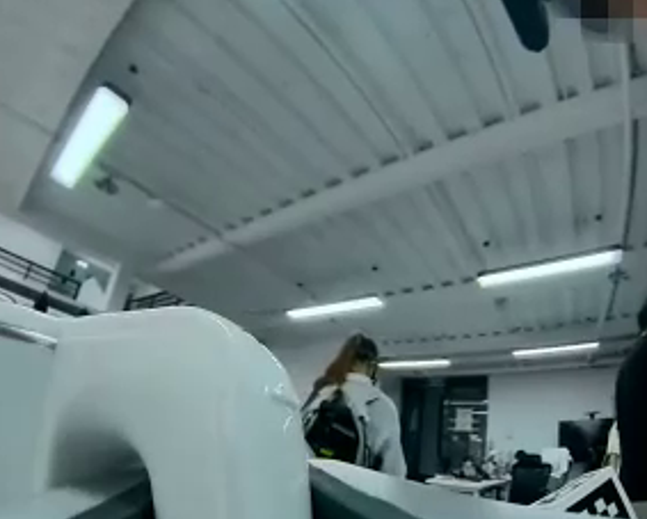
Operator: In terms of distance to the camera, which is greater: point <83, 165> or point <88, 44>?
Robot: point <83, 165>
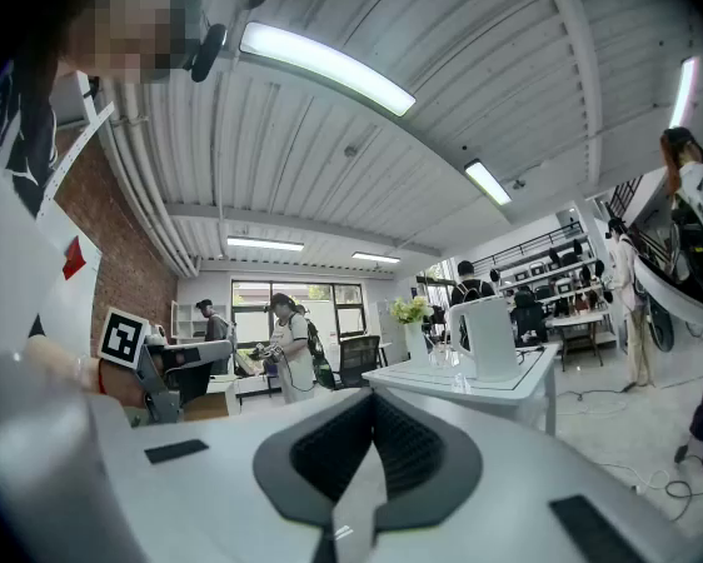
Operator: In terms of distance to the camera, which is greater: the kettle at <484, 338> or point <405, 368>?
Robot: point <405, 368>
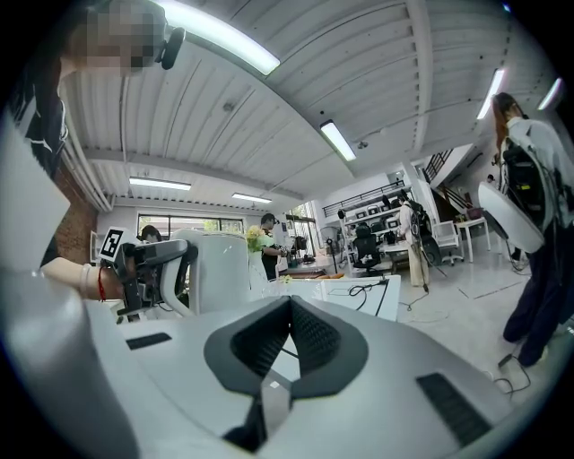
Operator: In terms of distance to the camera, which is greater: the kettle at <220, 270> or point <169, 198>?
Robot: point <169, 198>
